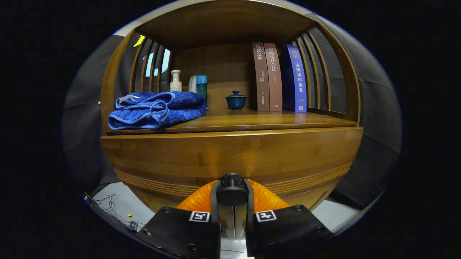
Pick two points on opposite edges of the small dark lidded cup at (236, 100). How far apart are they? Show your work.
Real span ≈ 6.1 cm
Opposite edges: (226, 100), (245, 100)
Span in pixels = 245 − 226 = 19 px
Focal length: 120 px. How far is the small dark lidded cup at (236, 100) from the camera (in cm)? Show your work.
Distance = focal length × real span ÷ span in pixels = 120 × 6.1 ÷ 19 = 38.5 cm
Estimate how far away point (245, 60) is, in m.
0.41
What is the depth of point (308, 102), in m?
0.32
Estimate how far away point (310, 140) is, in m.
0.14
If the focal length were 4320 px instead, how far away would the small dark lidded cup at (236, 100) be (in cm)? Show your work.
Distance = focal length × real span ÷ span in pixels = 4320 × 6.1 ÷ 19 = 1386.9 cm
